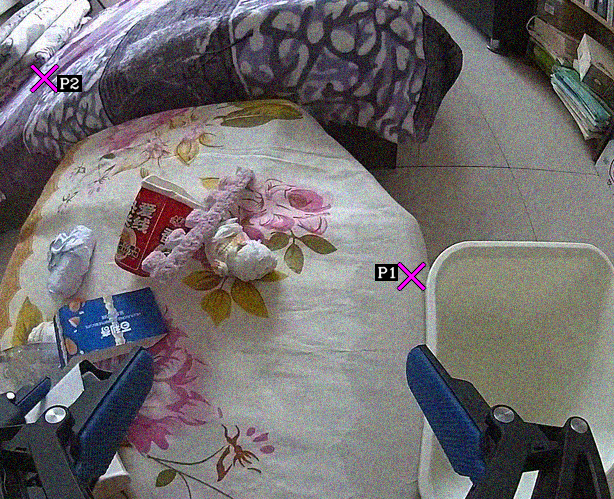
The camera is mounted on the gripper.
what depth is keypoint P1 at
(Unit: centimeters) 23.8
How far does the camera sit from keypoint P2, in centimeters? 64.4
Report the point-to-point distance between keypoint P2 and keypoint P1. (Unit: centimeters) 120.6
